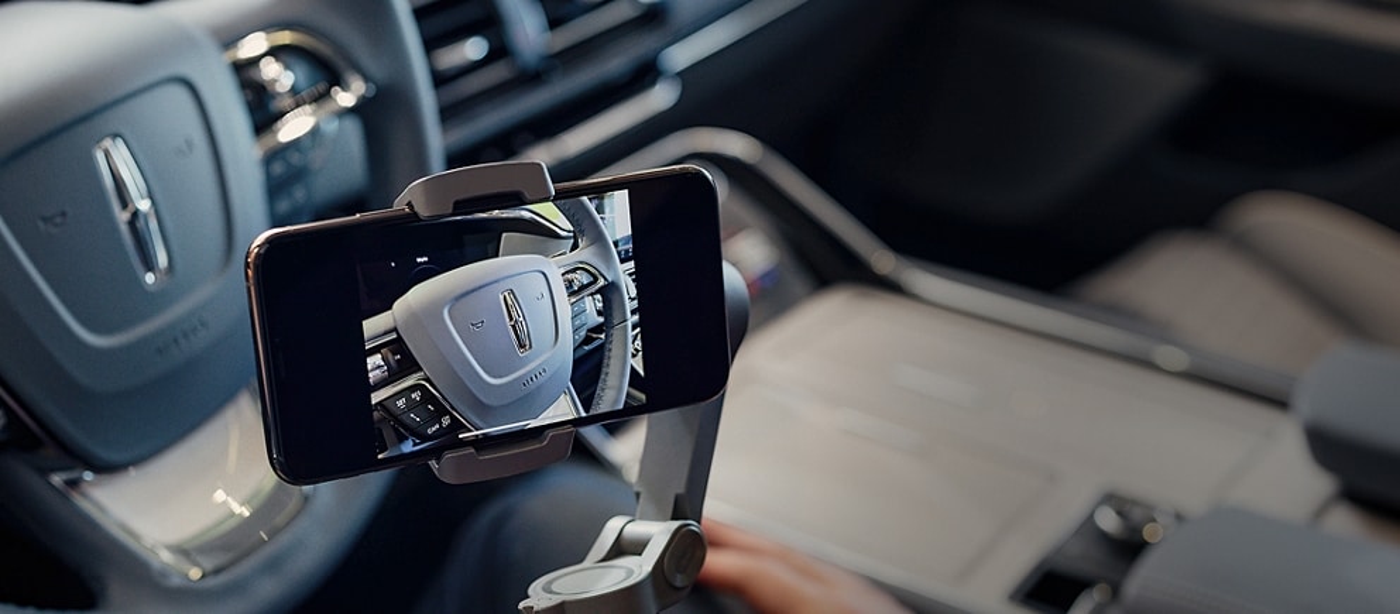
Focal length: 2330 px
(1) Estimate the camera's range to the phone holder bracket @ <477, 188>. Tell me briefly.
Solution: Looks like 71.2 cm.
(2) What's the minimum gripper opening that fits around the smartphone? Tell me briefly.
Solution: 7.1 cm, roughly.
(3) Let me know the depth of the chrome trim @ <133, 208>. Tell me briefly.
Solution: Looks like 86.4 cm.
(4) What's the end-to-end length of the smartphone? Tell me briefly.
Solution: Roughly 14.7 cm at its longest.
